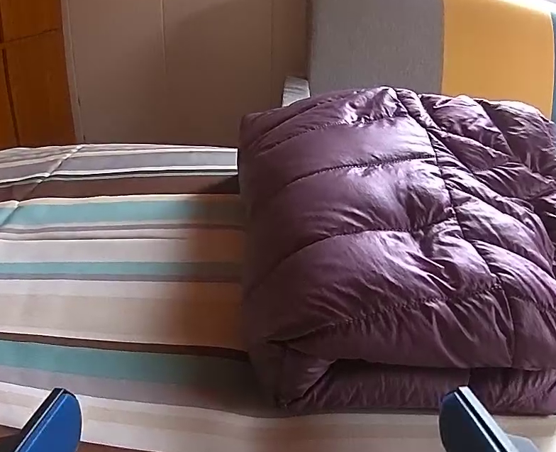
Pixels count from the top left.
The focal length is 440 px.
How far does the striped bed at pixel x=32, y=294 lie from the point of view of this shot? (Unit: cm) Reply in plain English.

The striped bed at pixel x=32, y=294 has a depth from the camera of 32.2 centimetres.

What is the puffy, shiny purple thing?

A folded quilted item, like a puffy blanket or jacket

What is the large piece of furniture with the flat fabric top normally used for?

Sleeping or resting on

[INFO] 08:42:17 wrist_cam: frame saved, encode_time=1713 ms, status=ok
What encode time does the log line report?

1713 ms

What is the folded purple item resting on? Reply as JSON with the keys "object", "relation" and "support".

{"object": "folded purple item", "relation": "on", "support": "striped fabric surface"}

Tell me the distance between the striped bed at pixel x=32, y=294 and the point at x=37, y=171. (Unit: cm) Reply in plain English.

A string stretched from the striped bed at pixel x=32, y=294 to the point at x=37, y=171 would measure 29.1 centimetres.

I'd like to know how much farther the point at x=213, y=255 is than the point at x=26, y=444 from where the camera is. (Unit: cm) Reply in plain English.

The point at x=213, y=255 is farther from the camera than the point at x=26, y=444 by 30.4 centimetres.

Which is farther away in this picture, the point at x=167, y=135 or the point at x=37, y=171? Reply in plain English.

Measured from the camera, the farther of the point at x=167, y=135 and the point at x=37, y=171 is the point at x=167, y=135.

